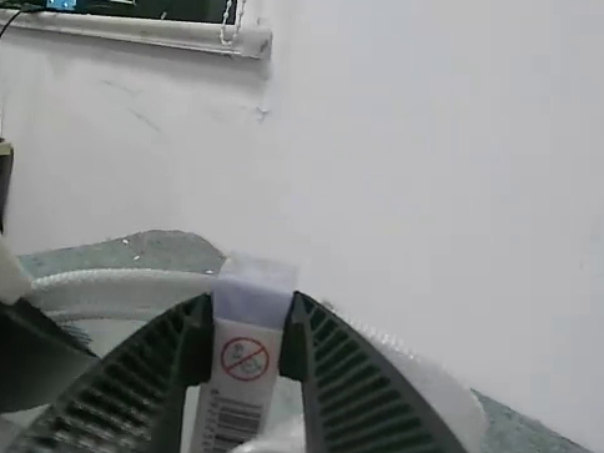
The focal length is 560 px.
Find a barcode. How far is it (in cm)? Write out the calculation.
Position in the image: (238, 418)
Opposite edges: (234, 447), (241, 402)
Span in the image = sqrt((241 - 234)**2 + (447 - 402)**2) = 46 px
Physical span ~ 1.1 cm
Depth = focal length * physical span / span in the image = 560 * 1.1 / 46 = 13.4 cm
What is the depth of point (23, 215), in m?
1.17
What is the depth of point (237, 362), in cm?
13.0
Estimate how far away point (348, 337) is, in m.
0.11
